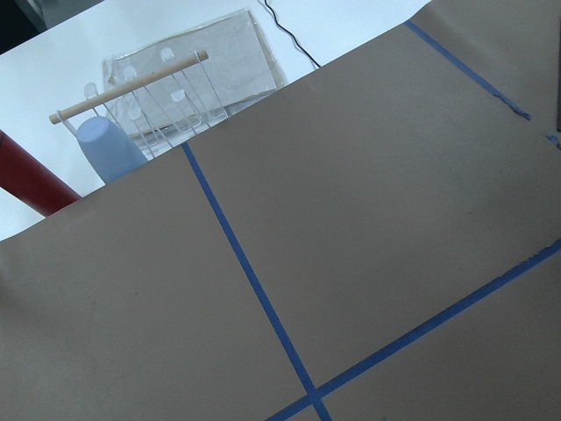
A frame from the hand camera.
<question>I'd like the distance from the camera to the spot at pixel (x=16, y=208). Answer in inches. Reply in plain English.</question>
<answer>The distance between the lens and the spot at pixel (x=16, y=208) is 29.6 inches.</answer>
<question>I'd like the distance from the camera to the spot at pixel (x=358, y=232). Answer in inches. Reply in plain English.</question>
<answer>The distance between the lens and the spot at pixel (x=358, y=232) is 19.5 inches.</answer>
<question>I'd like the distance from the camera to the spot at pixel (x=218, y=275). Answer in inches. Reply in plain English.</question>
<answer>The distance between the lens and the spot at pixel (x=218, y=275) is 19.8 inches.</answer>
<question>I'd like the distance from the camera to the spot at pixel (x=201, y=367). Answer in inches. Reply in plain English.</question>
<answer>The distance between the lens and the spot at pixel (x=201, y=367) is 17.9 inches.</answer>
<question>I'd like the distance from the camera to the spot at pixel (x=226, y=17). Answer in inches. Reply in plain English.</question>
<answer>The distance between the lens and the spot at pixel (x=226, y=17) is 35.5 inches.</answer>
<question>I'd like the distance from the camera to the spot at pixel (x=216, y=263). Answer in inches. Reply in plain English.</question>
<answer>The distance between the lens and the spot at pixel (x=216, y=263) is 20.2 inches.</answer>
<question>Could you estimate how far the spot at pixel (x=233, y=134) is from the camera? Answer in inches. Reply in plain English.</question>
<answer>The spot at pixel (x=233, y=134) has a depth from the camera of 23.9 inches.</answer>
